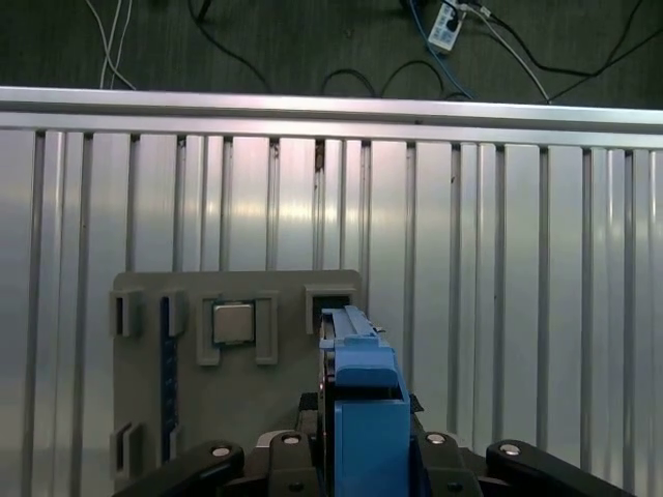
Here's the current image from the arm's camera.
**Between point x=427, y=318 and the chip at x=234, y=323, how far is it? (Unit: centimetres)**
16.3

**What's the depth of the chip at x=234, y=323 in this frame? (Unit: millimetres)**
334

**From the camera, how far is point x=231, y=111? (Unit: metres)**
0.358

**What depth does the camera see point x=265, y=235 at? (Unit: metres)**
0.353

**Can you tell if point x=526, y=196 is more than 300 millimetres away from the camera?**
Yes.

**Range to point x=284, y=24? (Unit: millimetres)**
1201

